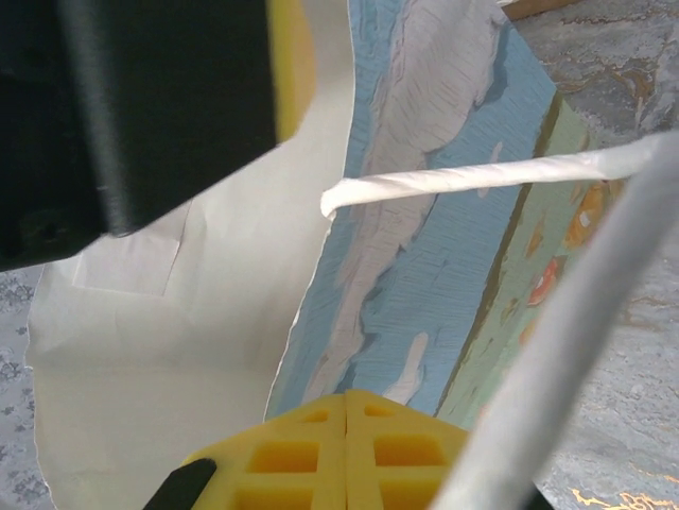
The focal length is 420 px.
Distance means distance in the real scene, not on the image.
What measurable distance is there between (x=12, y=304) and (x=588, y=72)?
0.784 metres

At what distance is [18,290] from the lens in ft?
2.077

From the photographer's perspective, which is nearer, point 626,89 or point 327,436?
point 327,436

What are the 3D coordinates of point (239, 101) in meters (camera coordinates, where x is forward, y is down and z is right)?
(0.077, -0.029, -0.019)

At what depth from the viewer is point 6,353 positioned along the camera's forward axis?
61.4cm

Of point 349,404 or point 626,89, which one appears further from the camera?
point 626,89

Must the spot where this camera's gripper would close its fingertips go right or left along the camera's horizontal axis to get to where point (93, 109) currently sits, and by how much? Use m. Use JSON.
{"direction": "left", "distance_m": 0.038}

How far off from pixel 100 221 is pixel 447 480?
0.069m

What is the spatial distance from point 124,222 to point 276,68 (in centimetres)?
4.1

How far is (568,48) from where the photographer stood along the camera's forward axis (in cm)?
31.1

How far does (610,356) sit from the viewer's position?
0.264m

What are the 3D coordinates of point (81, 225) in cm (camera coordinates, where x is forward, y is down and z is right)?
(6.9, -0.5, -4.4)

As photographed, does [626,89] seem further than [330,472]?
Yes

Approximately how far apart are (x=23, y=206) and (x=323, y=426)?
0.060 metres

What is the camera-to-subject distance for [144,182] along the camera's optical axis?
6.8 cm

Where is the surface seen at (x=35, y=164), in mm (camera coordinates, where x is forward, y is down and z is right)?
(62, -14, -47)

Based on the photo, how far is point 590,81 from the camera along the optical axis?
0.297m

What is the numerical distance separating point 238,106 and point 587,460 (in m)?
0.301

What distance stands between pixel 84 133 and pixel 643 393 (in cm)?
30.9

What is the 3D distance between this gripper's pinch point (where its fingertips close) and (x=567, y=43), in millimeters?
341

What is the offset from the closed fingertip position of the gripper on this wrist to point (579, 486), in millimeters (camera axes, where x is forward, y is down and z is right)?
(169, 112, 152)

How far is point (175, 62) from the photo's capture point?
0.218ft

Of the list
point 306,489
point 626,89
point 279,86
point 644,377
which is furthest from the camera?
point 626,89

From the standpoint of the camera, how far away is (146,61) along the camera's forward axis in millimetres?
63

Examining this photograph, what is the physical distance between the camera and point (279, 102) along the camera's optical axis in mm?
83

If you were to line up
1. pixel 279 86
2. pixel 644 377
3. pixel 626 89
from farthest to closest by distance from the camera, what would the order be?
1. pixel 626 89
2. pixel 644 377
3. pixel 279 86

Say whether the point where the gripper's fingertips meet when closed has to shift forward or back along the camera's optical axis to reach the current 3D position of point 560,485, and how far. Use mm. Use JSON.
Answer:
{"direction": "forward", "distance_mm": 176}
